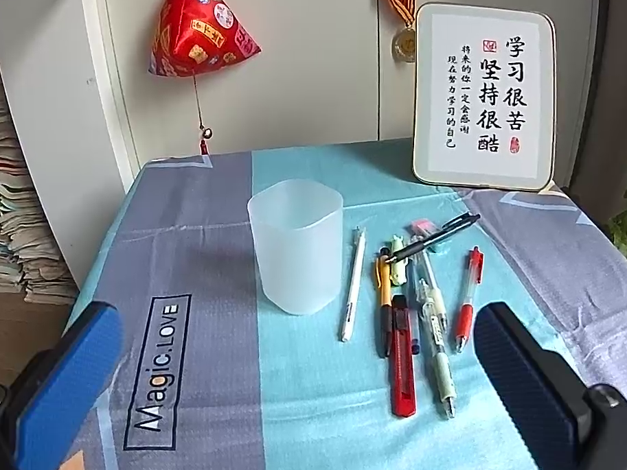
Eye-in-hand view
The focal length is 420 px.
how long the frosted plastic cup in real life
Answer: About 4.6 inches, I think.
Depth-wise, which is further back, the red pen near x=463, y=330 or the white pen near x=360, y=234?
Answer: The white pen.
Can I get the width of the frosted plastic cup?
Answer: I'd estimate 2.8 inches.
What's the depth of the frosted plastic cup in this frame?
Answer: Roughly 12.4 inches.
